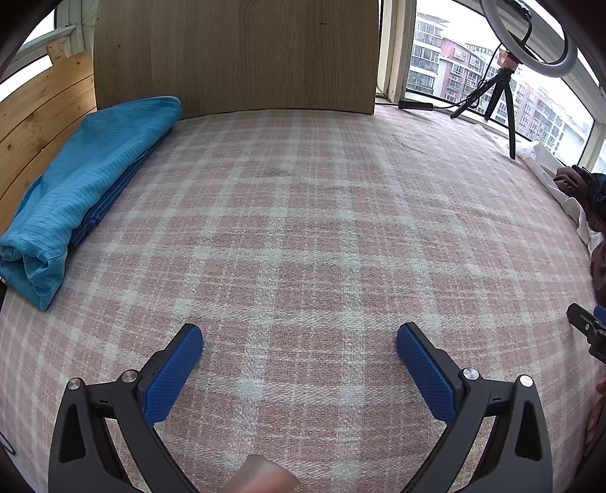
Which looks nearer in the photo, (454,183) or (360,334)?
(360,334)

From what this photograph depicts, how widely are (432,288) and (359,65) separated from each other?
33.1cm

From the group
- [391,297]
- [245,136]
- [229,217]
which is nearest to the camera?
[391,297]

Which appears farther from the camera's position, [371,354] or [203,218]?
[203,218]

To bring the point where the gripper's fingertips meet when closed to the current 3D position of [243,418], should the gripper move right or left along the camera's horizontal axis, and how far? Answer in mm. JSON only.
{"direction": "left", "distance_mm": 25}

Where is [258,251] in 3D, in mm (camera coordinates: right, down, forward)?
(-26, -3, 145)

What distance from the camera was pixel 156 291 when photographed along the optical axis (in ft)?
0.420

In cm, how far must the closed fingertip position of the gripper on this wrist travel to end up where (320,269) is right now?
3.0

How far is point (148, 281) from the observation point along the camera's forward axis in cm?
13.2

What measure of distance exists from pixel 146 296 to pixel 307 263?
0.106 m

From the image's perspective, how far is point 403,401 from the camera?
0.086 m

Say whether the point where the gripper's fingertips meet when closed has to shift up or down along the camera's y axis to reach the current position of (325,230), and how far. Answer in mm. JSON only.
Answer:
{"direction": "up", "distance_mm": 52}

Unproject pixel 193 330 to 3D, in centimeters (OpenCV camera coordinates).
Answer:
(-4.9, 3.4, 9.7)

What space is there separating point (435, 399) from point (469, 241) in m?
0.128

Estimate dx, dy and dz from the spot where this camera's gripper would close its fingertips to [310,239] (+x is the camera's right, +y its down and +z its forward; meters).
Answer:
(0.007, -0.046, 0.018)

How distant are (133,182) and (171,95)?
231 millimetres

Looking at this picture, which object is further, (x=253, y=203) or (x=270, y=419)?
(x=253, y=203)

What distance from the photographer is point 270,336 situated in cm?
11.2

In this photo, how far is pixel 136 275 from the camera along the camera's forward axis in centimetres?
13.6

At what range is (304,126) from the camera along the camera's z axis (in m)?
0.258

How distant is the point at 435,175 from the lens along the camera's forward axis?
192 millimetres

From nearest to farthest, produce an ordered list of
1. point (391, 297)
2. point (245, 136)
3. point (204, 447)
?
point (204, 447), point (391, 297), point (245, 136)

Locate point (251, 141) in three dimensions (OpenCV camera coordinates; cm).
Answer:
(-5.5, -13.3, 24.2)

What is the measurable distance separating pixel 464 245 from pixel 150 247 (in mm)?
231

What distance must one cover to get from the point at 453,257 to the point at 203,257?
16.7 cm

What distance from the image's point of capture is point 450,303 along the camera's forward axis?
4.47 inches

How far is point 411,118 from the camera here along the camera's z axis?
30.0 centimetres
